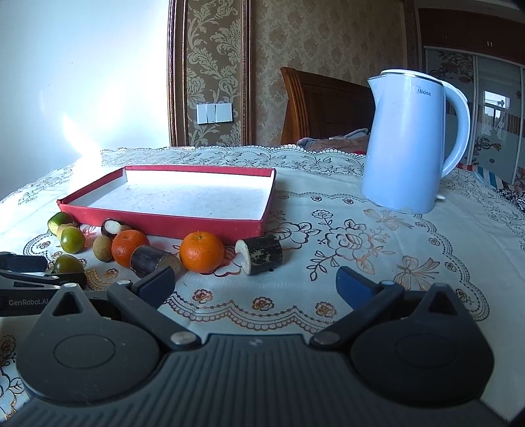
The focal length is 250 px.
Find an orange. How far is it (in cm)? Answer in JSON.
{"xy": [201, 252], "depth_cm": 21.5}
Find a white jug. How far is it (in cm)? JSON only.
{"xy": [405, 168], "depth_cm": 33.0}
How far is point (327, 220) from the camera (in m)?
0.32
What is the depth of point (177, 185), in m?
0.43
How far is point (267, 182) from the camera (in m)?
0.42
